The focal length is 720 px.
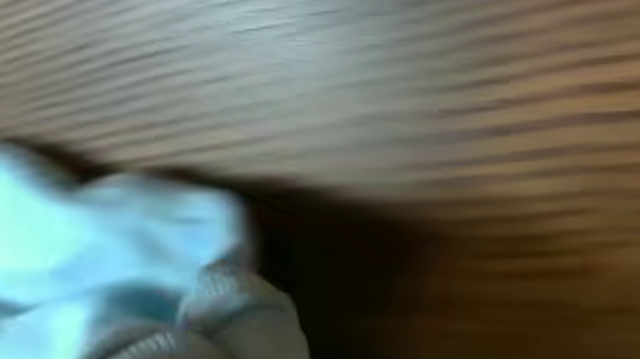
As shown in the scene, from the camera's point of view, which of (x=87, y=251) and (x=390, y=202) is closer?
(x=390, y=202)

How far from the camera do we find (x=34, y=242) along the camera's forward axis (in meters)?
0.14

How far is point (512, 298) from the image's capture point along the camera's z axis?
10.6 cm

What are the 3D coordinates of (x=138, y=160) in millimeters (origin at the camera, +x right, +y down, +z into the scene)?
(-36, -4, 140)

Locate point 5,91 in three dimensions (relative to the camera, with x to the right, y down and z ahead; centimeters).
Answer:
(-6.9, -1.9, 15.6)

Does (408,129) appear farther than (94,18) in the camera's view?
No

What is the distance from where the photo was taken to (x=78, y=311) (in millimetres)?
139

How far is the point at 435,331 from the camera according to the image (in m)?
0.11

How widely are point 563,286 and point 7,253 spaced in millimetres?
111

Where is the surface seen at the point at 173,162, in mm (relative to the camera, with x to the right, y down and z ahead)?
(-28, -3, 134)

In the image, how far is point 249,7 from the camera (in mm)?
116

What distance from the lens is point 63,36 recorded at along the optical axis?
140mm

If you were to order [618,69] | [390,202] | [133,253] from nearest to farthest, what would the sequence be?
[618,69], [390,202], [133,253]

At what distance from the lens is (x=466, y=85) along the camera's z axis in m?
0.10

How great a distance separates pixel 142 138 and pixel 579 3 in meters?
0.08

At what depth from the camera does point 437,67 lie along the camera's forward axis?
0.10m

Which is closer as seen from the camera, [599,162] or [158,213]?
[599,162]

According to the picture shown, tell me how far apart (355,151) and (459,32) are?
0.081 ft

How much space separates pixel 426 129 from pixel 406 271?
0.077 feet

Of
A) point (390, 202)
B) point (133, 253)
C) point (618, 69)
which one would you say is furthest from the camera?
point (133, 253)

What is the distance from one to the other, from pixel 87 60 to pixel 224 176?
3.7cm

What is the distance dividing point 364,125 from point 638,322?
1.87 inches

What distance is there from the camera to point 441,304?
0.11 meters
